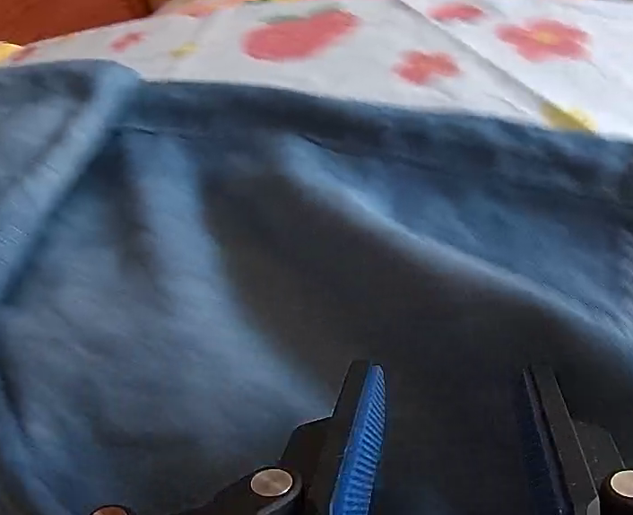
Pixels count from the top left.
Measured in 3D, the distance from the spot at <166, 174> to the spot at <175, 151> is 1.6 centimetres.
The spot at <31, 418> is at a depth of 15.5 centimetres.
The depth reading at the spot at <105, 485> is 13.7 centimetres.
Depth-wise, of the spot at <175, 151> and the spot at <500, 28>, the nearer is the spot at <175, 151>.
